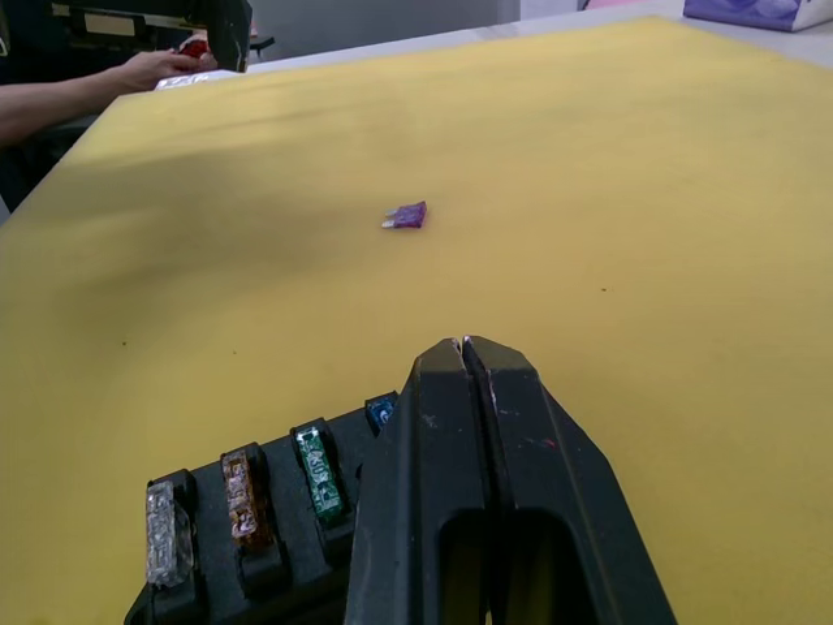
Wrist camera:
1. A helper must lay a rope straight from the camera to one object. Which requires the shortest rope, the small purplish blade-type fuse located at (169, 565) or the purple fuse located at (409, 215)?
The small purplish blade-type fuse.
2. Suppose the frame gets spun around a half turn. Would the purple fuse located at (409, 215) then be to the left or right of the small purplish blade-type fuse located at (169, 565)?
Left.
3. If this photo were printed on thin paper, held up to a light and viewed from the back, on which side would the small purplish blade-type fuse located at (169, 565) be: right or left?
Right.
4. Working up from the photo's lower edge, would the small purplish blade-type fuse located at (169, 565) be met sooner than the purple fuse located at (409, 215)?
Yes.
